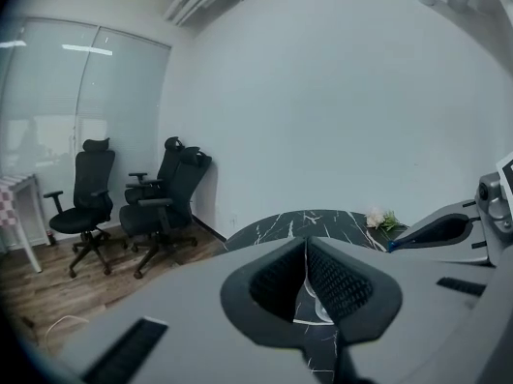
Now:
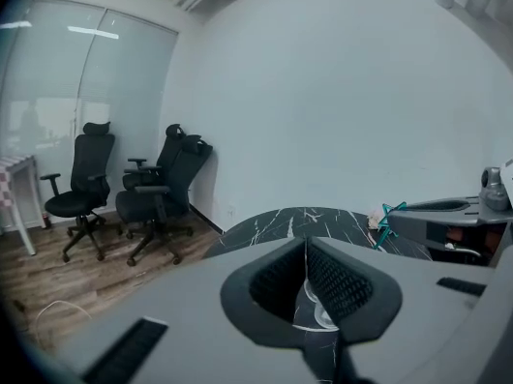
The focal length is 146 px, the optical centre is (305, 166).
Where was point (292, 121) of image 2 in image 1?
[287, 128]
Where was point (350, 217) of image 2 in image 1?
[349, 217]
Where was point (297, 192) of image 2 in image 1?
[296, 196]
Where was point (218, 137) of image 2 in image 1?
[216, 147]
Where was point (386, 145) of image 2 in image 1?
[378, 145]
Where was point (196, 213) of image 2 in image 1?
[199, 223]
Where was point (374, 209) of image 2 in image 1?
[370, 207]
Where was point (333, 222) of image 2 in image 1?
[332, 223]
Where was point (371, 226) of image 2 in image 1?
[369, 225]
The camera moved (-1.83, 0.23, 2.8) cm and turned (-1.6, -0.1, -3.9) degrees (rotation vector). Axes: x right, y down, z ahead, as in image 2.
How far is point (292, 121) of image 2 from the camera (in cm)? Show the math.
In image 1: (287, 128)
Lens distortion: small
Corrected for the turn = (287, 128) rotated by (1.6, 0.1, 3.9) degrees = (290, 122)
Disparity in x = 290 - 292 = -2 px, too small to triangulate
Depth by eye ≈ 88.9 cm
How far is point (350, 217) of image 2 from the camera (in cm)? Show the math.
In image 1: (349, 217)
Lens distortion: small
Corrected for the turn = (349, 217) rotated by (1.6, 0.1, 3.9) degrees = (345, 215)
Disparity in x = 345 - 350 = -5 px, too small to triangulate
Depth by eye ≈ 68.8 cm
